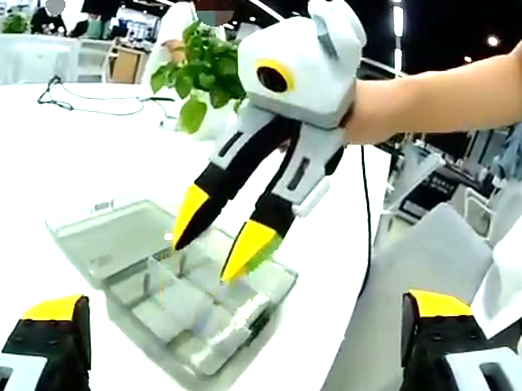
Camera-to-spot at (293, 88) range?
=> 6.7 in.
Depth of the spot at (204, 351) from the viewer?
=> 8.5 in.
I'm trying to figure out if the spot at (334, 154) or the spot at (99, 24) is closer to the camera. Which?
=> The spot at (334, 154).
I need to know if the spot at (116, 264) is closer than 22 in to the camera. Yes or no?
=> Yes.
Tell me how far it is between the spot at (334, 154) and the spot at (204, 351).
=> 7.7 in.
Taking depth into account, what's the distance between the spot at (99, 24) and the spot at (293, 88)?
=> 157.6 in.
